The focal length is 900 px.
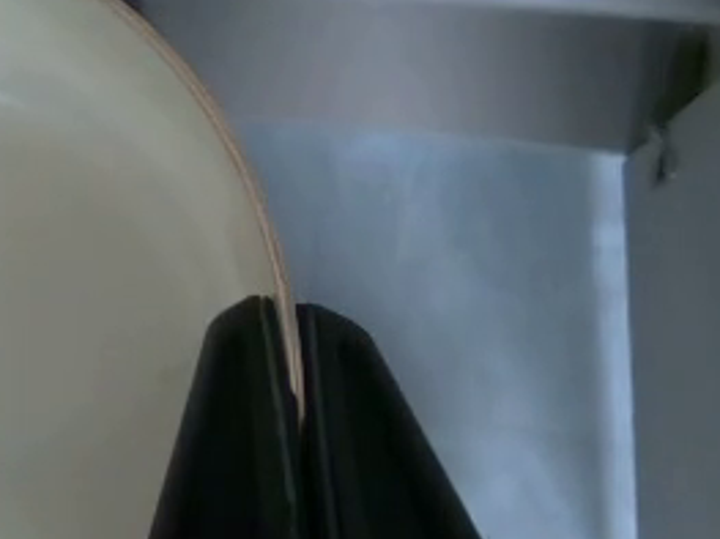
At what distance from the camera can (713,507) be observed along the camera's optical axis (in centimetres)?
58.0

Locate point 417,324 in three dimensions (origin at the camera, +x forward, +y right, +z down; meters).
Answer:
(0.860, 0.051, 0.053)

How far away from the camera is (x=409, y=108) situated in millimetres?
770

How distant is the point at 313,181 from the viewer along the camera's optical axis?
0.86 metres

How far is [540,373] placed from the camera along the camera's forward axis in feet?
2.82

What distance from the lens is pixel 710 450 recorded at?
580 millimetres

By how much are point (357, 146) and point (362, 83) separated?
4.05 inches

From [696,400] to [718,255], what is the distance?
9.8 cm

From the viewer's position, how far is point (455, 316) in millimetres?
860

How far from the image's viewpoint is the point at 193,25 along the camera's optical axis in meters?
0.77

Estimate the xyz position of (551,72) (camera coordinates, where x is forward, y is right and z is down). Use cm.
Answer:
(76.0, 14.8, -15.4)

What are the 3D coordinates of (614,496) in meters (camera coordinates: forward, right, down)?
(0.856, 0.233, 0.213)

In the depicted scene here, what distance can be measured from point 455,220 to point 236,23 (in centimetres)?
26.8

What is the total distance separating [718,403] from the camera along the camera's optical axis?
57.1 centimetres

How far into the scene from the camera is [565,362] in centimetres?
85.8
